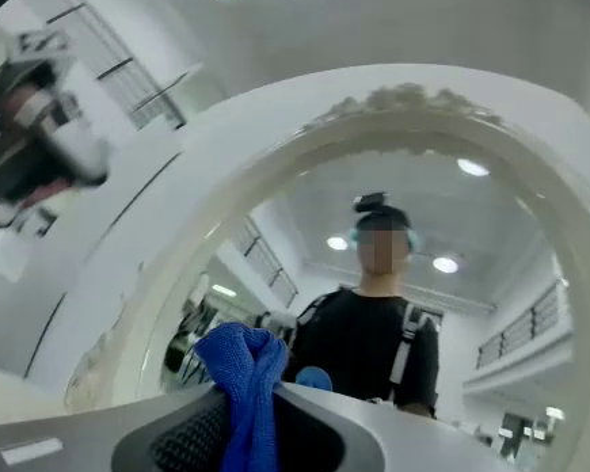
The point at 98,233 or the point at 186,293: which one is nearer the camera? Reply in plain English. That's the point at 186,293.
Could you estimate how far the point at 225,449 is from the camera? A rough figure will do. Reply in plain English. About 6 cm.
distance from camera to the point at 229,227? A rough figure will do. Reply in plain English. Roughly 35 cm from the viewpoint.
Give me the range from the camera to the point at 376,149. A rough figure will do. Reply in plain English. Roughly 36 cm from the viewpoint.
